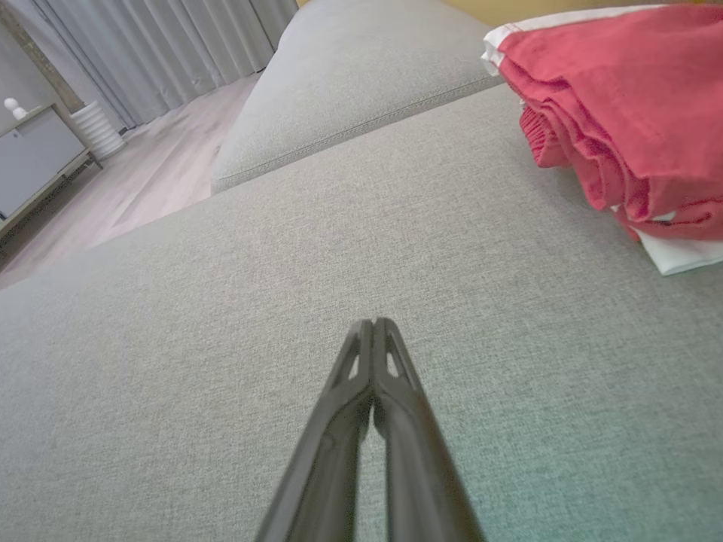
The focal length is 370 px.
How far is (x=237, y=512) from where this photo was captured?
5.92 inches

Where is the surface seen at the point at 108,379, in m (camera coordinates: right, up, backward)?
(-0.164, -0.070, -0.235)

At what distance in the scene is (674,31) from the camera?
18.3 cm

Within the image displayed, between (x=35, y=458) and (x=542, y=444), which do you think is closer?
(x=542, y=444)

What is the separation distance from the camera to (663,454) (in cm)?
11.6

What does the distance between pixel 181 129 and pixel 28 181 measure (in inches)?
38.73

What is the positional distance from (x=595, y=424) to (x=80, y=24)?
4.31 m

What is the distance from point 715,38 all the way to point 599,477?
213 mm

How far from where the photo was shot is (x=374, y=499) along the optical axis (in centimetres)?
13.3

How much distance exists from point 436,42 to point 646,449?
2.187 ft

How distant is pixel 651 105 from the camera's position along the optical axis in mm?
154

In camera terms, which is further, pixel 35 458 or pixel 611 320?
pixel 35 458

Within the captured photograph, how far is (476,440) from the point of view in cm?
13.9

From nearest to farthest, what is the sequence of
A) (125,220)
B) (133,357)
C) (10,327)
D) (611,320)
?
(611,320) < (133,357) < (10,327) < (125,220)

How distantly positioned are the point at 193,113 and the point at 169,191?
1.52 m

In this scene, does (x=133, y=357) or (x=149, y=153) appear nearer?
(x=133, y=357)

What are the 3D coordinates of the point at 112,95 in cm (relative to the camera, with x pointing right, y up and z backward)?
(-222.3, 156.9, -341.5)

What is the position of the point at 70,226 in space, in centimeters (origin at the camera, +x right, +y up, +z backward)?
(-153.7, 23.2, -197.6)

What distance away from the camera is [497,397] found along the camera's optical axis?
5.80 inches

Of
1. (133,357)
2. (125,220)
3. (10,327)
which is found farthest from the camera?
(125,220)

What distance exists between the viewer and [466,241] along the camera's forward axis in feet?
0.70

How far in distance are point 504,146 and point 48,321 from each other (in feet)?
1.36

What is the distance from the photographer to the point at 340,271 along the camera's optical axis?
231mm
